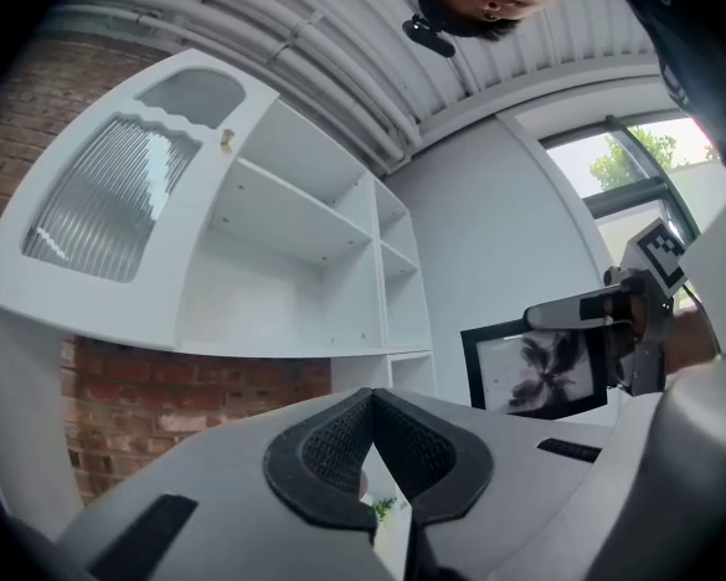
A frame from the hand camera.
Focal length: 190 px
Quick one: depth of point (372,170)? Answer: 141.7 cm.
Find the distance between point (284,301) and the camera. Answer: 53.1 cm.
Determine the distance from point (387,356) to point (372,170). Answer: 152.1 cm.
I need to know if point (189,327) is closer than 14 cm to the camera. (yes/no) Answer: No.
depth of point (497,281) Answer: 77.5 cm.
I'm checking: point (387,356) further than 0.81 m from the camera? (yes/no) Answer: No.
